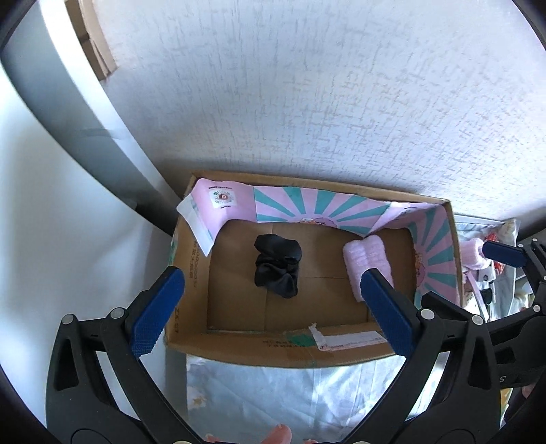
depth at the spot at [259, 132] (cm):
18.6
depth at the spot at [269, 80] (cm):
13.4
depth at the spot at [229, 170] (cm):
23.9
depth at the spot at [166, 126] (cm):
18.1
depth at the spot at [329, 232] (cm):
28.2
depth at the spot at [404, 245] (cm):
27.6
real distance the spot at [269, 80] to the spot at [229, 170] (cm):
12.5
